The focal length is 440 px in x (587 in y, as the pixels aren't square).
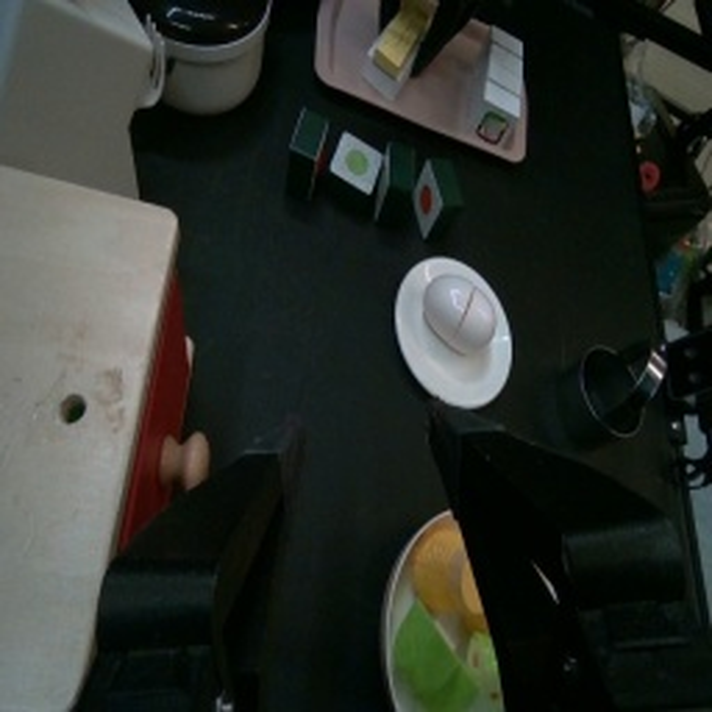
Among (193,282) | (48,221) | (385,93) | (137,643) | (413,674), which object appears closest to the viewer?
(137,643)

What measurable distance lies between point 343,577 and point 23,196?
22.6cm

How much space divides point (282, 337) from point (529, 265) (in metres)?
0.23

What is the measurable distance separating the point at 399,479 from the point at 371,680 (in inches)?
3.80

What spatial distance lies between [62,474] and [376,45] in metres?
0.38

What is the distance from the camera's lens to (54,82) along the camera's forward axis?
0.22 meters

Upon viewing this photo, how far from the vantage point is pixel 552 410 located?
0.36 metres

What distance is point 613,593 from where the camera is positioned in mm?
72

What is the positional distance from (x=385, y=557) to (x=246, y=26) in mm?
311

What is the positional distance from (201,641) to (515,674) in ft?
0.23

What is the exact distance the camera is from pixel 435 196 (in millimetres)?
362

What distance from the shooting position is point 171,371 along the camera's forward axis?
0.697ft

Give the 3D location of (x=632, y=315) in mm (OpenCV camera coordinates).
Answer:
(264, -31, 415)

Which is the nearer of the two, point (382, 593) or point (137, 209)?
point (137, 209)

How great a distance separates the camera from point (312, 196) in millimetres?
364

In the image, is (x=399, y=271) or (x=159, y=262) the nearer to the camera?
(x=159, y=262)

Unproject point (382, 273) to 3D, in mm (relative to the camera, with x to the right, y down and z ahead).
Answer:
(20, -52, 358)

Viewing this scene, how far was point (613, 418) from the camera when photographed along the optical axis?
0.32m

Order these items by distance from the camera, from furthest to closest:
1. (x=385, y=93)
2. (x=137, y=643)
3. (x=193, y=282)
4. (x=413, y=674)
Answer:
(x=385, y=93)
(x=193, y=282)
(x=413, y=674)
(x=137, y=643)

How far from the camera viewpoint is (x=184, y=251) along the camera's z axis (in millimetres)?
320

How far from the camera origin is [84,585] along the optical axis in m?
0.14

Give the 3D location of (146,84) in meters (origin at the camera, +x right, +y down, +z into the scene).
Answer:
(-0.121, -0.118, 0.248)

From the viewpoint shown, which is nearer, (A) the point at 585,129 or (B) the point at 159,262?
(B) the point at 159,262
